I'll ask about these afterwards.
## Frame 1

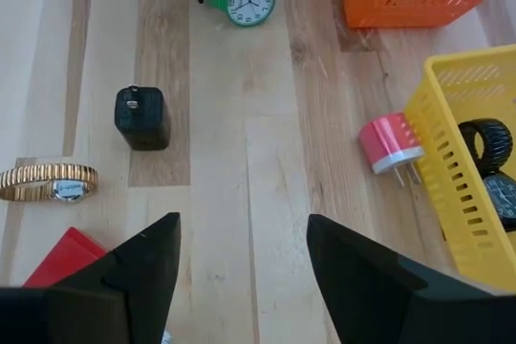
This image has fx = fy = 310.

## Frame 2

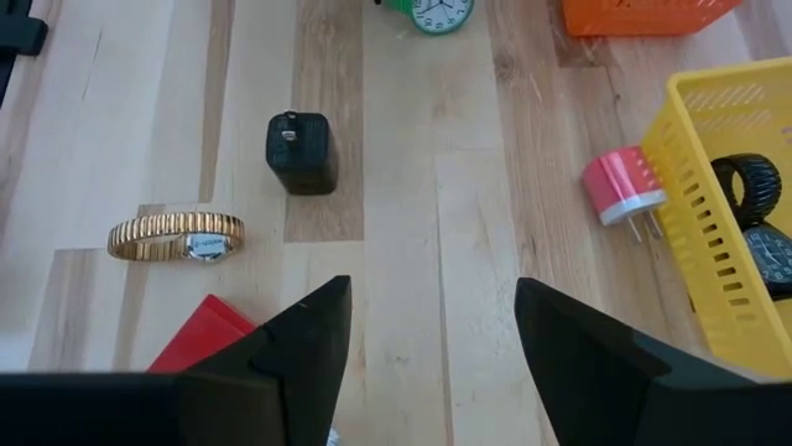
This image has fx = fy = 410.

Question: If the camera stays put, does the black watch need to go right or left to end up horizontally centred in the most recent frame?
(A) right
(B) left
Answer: B

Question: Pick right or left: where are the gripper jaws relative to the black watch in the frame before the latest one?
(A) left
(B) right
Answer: A

